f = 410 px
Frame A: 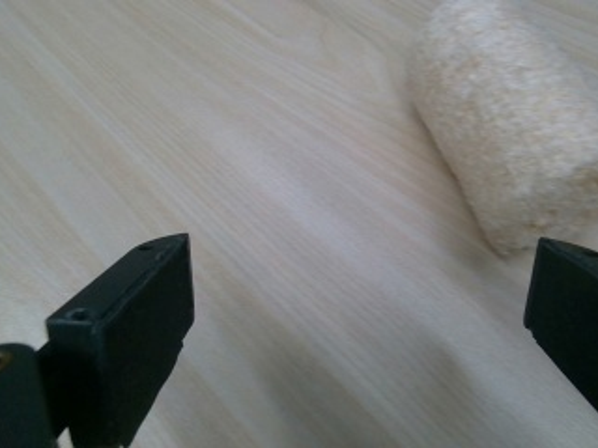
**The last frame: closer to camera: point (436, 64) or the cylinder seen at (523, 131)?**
The cylinder seen at (523, 131)

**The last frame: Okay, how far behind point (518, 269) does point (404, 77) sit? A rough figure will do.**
5 cm

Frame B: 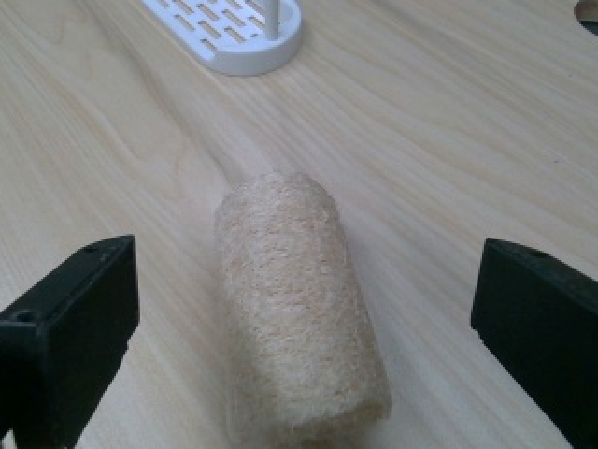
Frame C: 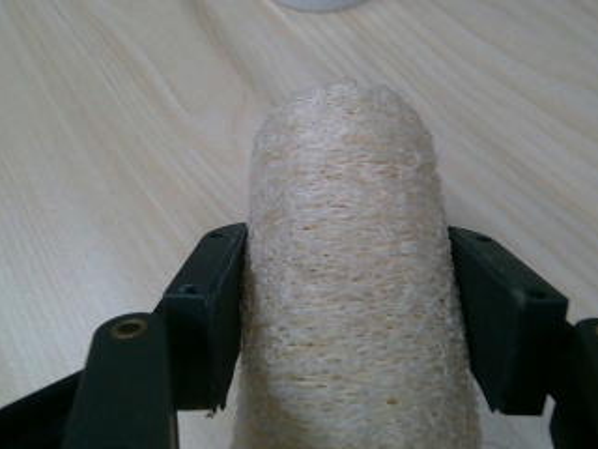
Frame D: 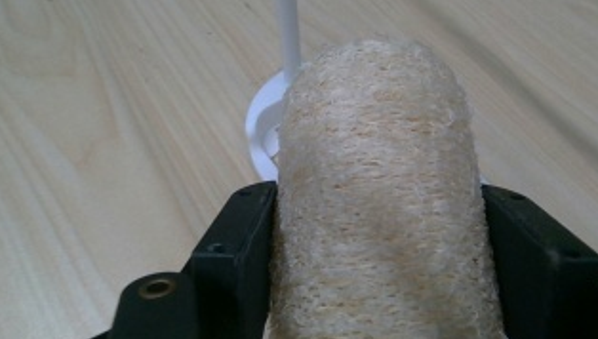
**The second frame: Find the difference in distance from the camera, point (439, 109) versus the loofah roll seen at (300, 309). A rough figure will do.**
11 cm

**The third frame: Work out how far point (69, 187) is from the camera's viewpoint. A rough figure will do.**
15 cm

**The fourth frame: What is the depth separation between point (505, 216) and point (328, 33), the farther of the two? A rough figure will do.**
14 cm

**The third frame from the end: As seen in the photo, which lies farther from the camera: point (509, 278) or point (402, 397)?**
Point (402, 397)

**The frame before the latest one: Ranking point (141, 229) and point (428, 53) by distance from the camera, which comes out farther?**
Point (428, 53)

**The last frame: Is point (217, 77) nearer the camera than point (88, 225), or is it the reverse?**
Point (88, 225)

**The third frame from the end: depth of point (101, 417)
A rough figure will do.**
14 cm

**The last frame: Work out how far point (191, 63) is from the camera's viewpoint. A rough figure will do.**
20 cm

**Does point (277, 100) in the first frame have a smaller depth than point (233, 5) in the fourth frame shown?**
Yes

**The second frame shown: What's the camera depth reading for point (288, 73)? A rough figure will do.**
23 cm

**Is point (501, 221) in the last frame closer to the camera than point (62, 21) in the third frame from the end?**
Yes

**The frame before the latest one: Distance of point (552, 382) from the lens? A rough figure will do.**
7 cm

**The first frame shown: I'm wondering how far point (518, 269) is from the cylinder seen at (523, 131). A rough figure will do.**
5 cm

